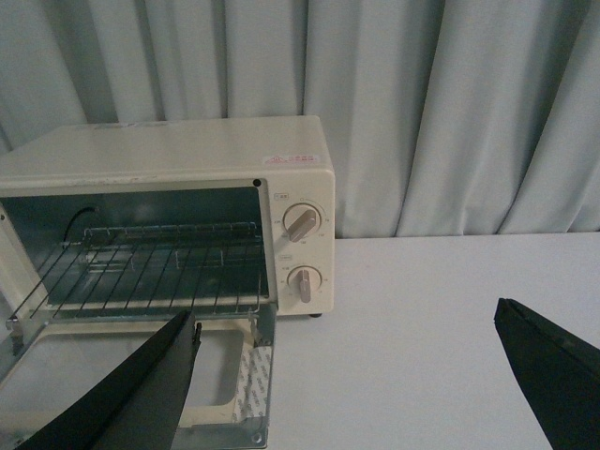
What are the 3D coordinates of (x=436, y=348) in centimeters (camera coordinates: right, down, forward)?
(14.6, 12.8, 39.9)

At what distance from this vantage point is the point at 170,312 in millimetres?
412

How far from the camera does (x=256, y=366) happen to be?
372 mm

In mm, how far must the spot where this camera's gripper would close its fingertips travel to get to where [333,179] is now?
235

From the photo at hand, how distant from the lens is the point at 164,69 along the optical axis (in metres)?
0.45

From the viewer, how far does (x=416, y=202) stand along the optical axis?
55.1 cm

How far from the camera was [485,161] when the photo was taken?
51.9cm

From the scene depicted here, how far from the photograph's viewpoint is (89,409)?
0.217ft

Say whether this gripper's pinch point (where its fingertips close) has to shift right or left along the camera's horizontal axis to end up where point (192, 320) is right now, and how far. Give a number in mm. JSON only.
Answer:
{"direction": "left", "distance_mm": 36}

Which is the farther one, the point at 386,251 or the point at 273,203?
the point at 386,251

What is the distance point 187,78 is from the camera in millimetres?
454

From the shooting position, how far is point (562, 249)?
1.838ft

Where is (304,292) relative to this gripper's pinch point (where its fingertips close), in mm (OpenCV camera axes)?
(-4, 40, 271)

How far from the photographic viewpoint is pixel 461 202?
1.807 feet

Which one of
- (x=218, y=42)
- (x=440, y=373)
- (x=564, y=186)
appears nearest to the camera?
(x=440, y=373)

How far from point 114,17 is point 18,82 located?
0.15m

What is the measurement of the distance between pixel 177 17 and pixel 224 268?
0.29 metres

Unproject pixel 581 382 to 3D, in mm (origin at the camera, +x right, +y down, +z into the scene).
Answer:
(55, 30, 72)

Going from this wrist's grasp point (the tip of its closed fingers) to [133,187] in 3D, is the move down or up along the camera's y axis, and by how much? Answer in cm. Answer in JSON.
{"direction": "up", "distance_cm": 6.1}

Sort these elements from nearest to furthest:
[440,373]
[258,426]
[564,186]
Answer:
[258,426] → [440,373] → [564,186]

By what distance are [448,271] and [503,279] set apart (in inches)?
2.83

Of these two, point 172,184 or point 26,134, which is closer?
point 172,184

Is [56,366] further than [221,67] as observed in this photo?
No

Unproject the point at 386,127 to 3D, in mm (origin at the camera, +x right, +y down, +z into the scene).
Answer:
(115, -136, 495)

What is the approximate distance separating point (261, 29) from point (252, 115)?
0.334 ft

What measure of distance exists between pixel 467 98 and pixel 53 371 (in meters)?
0.56

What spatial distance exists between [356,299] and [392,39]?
1.031ft
